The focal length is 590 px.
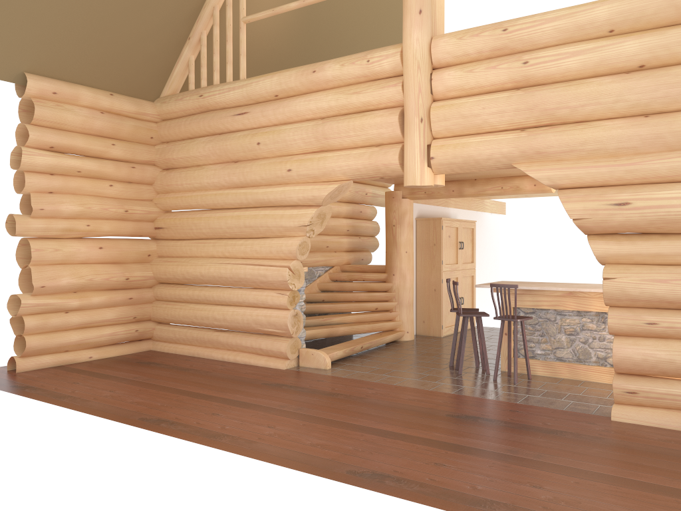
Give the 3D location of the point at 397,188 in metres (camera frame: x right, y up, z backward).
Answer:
(1.10, 1.30, -11.44)

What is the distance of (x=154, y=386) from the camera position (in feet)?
25.4

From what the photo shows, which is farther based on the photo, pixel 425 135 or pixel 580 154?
pixel 425 135

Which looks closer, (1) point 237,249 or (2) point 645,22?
(2) point 645,22

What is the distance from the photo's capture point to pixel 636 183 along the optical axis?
20.4 ft

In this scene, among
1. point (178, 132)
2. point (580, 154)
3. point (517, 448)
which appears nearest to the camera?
point (517, 448)

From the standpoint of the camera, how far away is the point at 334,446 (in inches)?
212

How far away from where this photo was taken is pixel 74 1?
8.41 metres

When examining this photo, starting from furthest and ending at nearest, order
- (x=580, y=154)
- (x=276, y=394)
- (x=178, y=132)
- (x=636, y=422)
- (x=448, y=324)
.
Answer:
(x=448, y=324)
(x=178, y=132)
(x=276, y=394)
(x=580, y=154)
(x=636, y=422)

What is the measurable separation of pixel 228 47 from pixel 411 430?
686 cm

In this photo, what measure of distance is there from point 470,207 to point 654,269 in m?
8.66

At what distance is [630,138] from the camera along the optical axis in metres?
6.12

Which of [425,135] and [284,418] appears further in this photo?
[425,135]

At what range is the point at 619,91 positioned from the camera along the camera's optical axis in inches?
243

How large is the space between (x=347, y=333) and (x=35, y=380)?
191 inches

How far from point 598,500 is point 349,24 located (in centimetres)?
1070

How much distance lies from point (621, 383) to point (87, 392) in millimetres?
6254

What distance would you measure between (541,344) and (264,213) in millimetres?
4519

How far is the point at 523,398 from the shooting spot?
7.05m

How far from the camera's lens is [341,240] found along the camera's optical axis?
39.5 ft

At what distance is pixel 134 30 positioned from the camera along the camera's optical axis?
9.31m

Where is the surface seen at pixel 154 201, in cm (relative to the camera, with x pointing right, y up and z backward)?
(-331, 95, -1050)

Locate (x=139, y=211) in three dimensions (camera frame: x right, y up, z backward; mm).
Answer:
(-3459, 752, -10175)
